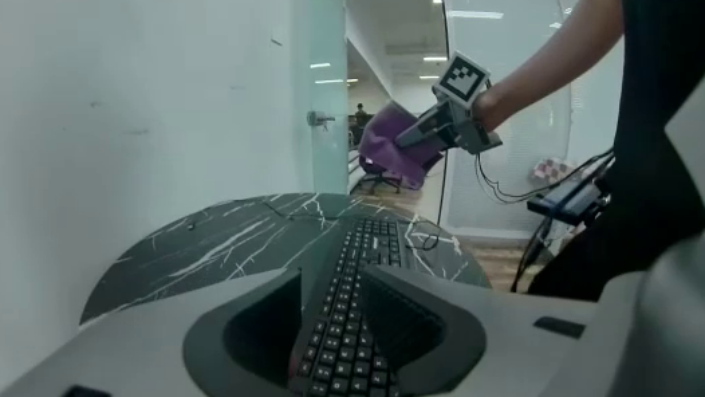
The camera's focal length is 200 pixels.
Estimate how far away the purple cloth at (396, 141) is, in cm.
38.4
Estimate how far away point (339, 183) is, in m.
1.566
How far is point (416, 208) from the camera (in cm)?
239.0
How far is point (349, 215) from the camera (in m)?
0.587
